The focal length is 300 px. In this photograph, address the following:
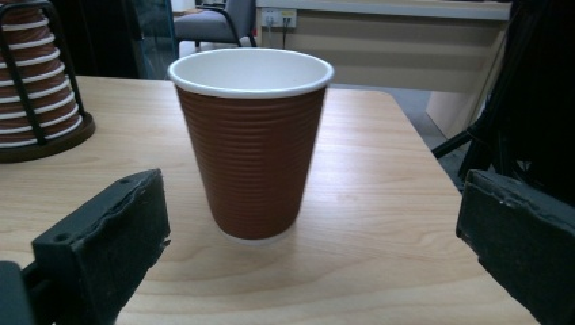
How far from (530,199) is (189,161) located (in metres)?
0.26

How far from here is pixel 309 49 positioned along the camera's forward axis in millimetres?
1524

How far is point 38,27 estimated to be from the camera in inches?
9.86

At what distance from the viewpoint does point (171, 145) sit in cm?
30.5

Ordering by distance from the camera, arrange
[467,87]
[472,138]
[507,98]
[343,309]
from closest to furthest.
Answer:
1. [343,309]
2. [507,98]
3. [472,138]
4. [467,87]

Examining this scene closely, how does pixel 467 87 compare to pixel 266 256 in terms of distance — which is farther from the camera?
pixel 467 87

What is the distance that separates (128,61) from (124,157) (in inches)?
55.66

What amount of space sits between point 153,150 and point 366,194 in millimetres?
208

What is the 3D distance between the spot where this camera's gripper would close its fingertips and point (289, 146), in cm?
4.2

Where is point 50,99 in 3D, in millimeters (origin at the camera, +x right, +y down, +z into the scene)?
(-217, -58, 269)

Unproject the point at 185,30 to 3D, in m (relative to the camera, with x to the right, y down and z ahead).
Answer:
(-1.079, -1.403, 3.119)

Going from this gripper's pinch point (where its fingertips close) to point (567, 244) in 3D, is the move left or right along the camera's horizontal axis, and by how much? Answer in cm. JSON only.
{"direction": "right", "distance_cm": 4.7}

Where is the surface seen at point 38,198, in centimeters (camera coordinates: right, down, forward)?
(-19.3, 2.8, 22.7)

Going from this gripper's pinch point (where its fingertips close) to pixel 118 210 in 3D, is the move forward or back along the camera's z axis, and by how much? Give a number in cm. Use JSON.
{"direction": "back", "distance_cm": 4.5}

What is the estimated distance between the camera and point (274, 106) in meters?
0.13

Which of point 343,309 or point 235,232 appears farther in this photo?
point 235,232

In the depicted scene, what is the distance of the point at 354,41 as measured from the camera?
4.868 ft

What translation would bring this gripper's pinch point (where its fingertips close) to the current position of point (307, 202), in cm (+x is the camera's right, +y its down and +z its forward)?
(0.7, 2.6, 12.2)

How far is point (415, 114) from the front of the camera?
216.3 cm

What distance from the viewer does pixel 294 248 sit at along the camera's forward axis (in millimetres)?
195

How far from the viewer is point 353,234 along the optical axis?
0.21 meters

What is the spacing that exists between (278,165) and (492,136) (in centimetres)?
139.8

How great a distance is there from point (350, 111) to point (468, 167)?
4.019 feet

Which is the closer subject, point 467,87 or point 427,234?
point 427,234

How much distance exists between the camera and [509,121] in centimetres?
118.0

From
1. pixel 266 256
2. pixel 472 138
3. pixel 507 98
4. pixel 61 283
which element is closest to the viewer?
pixel 61 283

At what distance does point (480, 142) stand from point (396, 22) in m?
0.69
